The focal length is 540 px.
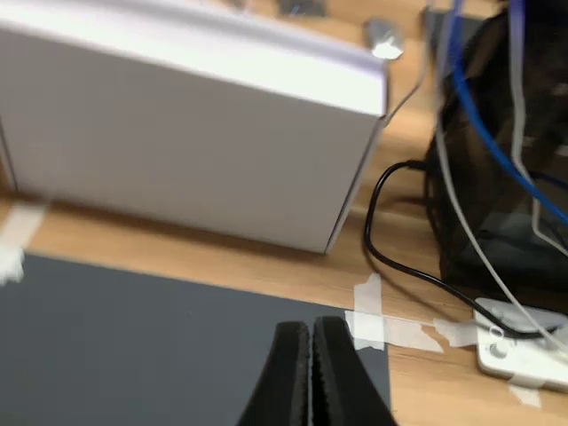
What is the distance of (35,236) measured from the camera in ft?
1.76

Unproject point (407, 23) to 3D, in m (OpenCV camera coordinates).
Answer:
(0.214, -0.329, 0.944)

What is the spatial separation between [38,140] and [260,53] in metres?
0.23

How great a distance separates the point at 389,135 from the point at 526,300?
11.04 inches

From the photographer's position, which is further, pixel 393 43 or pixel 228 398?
pixel 393 43

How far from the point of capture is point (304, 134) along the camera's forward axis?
1.482ft

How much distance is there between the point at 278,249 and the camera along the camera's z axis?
0.57 meters

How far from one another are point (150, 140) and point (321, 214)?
176 millimetres

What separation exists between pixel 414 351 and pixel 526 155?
8.06 inches

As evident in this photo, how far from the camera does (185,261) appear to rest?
1.814ft

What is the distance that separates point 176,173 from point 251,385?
0.21m

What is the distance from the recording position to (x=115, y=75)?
43.1 cm

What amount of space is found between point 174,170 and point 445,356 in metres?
0.31

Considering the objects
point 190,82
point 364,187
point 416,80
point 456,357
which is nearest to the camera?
point 190,82

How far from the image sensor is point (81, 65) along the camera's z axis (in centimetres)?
42.8

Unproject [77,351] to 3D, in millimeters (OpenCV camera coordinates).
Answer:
(-180, 121, 473)

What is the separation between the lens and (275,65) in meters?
0.43

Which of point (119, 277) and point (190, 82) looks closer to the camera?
point (190, 82)

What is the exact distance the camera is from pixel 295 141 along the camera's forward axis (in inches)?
18.08

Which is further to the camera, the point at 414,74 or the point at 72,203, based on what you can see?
the point at 414,74

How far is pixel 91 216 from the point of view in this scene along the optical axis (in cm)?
56.2

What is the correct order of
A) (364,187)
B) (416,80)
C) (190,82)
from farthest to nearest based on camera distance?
(416,80), (364,187), (190,82)

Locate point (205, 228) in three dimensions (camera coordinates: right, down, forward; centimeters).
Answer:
(-8.4, 1.7, 57.2)
